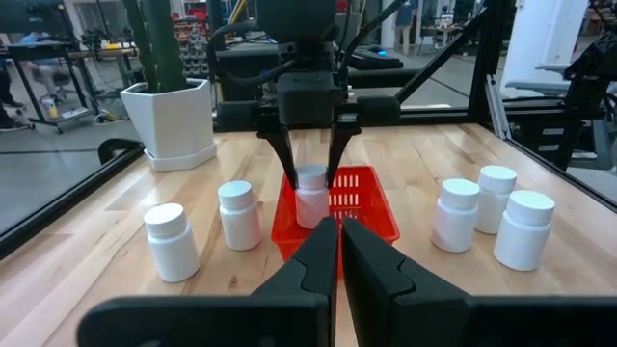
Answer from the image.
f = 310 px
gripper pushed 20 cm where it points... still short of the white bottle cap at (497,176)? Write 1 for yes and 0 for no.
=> 0
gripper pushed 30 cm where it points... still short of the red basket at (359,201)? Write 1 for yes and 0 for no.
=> 0
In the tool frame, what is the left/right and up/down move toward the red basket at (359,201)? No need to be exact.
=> You'd move 4 cm right and 9 cm down.
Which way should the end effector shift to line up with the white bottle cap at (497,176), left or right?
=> Right, that's it.
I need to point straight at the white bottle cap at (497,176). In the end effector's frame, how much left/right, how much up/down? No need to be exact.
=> Move 16 cm right and 4 cm down.
